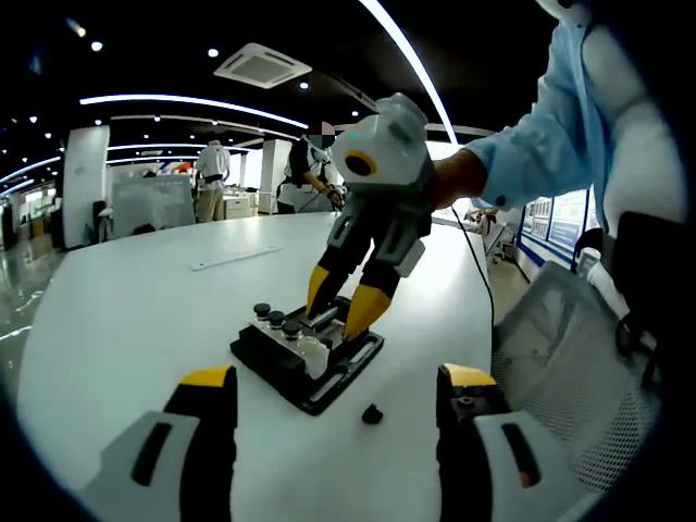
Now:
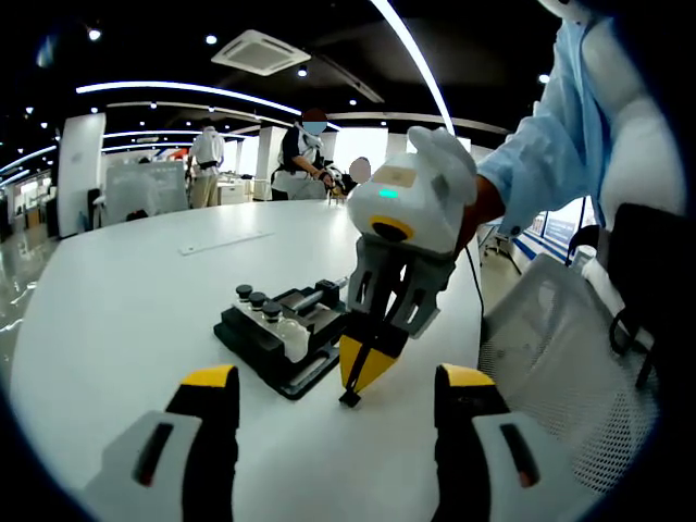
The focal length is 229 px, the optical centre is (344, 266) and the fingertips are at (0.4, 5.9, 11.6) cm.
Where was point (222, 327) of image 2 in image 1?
[239, 345]
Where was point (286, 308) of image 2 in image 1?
[304, 325]
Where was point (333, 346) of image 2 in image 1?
[350, 361]
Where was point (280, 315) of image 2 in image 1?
[299, 333]
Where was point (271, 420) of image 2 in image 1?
[292, 435]
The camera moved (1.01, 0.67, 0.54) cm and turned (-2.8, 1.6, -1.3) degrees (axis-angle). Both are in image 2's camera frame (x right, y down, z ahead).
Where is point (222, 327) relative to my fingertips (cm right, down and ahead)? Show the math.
Match in image 1: (239, 345)
Lens distortion: too large to triangulate
Depth: about 22.5 cm
Right of the camera: about -13.7 cm
Down from the camera: about 6.9 cm
Offset = (right, down, depth) - fingertips = (-13.7, 6.9, 22.5) - (0.4, 5.9, 11.6) = (-14.1, 1.0, 10.9) cm
Would closing now pinch that exact spot? no
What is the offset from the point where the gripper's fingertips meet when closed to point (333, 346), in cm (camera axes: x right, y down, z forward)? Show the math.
Match in image 1: (350, 361)
Lens distortion: small
Corrected for the turn = (350, 361) rotated by (2.8, -1.6, 1.3) degrees = (342, 348)
Disparity in x = 342 - 333 = 9 px, too small to triangulate
Depth: about 24.4 cm
Right of the camera: about -1.2 cm
Down from the camera: about 8.9 cm
Offset = (right, down, depth) - fingertips = (-1.2, 8.9, 24.4) - (0.4, 5.9, 11.6) = (-1.6, 3.0, 12.8) cm
Would closing now pinch that exact spot? no
